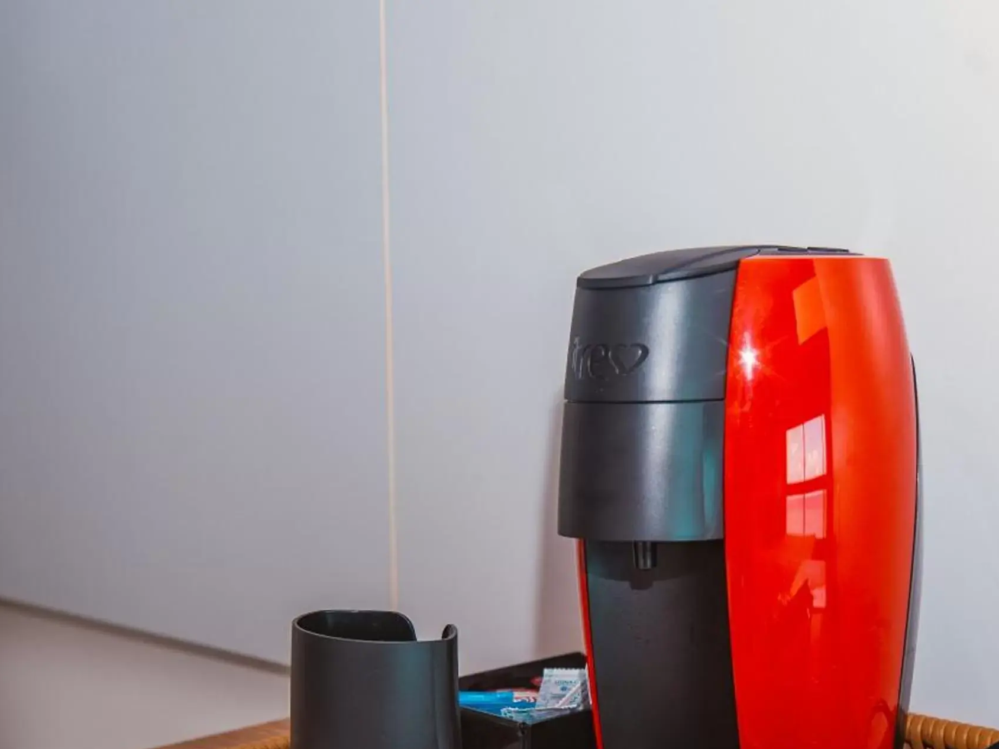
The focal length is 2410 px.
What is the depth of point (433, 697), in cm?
113.2
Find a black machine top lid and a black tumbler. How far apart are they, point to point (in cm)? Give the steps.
Black machine top lid: at (686, 265), depth ≈ 113.4 cm
Black tumbler: at (381, 736), depth ≈ 112.4 cm
Gap in the image plane ≈ 26.4 cm
Depth gap = 113.4 - 112.4 = 1.0 cm
Distance = sqrt(gap in the image plane^2 + depth gap^2) = sqrt(26.4^2 + 1.0^2) = 26.4 cm
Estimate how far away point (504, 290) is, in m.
1.513
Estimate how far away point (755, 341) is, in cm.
111.8
